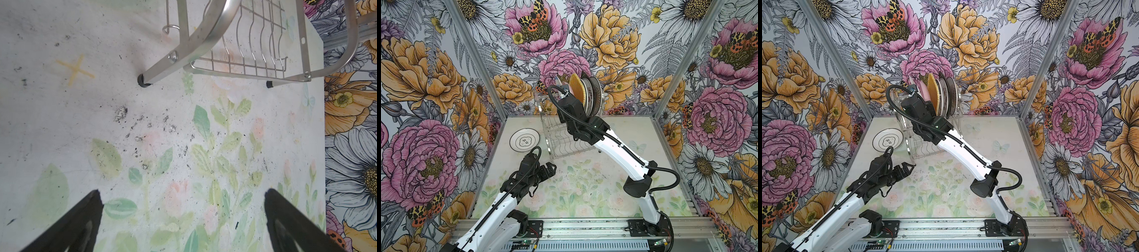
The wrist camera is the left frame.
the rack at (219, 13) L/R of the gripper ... Right
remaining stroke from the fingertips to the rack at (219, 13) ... 0.04 m
